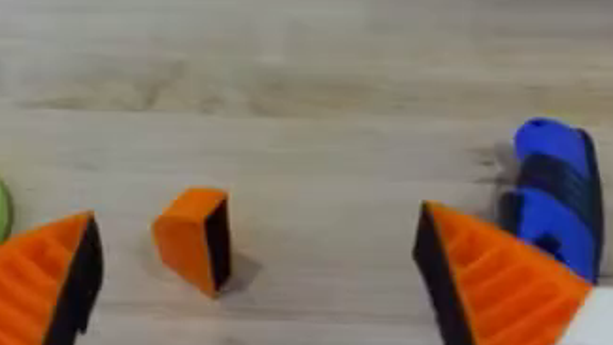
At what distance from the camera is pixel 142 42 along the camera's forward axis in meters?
0.477

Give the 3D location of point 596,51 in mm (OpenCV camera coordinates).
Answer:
(200, -84, 497)

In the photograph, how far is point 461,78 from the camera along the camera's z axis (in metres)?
0.476

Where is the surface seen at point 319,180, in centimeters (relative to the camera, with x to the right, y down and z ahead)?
(0.7, 0.5, 42.5)

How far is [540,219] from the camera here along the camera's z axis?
1.237 feet

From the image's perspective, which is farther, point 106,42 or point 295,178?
point 106,42

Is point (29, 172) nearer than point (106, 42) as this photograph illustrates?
Yes

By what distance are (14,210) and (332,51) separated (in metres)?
0.236

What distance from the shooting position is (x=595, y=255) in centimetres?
37.0

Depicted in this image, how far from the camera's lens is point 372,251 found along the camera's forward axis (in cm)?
40.1

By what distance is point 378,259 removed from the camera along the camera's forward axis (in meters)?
0.398

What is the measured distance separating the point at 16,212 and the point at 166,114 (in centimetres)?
11.2

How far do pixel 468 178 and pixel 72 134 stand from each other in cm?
25.0

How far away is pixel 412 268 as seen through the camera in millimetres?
397

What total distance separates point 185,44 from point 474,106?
200 mm

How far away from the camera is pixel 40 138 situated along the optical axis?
42.7 centimetres

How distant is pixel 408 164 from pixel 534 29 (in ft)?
0.510

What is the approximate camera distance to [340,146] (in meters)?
0.439

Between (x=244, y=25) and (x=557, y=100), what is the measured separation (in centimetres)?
21.8

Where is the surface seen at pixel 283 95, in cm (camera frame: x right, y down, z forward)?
(-1.6, -5.2, 45.9)

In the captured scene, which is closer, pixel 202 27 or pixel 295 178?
pixel 295 178
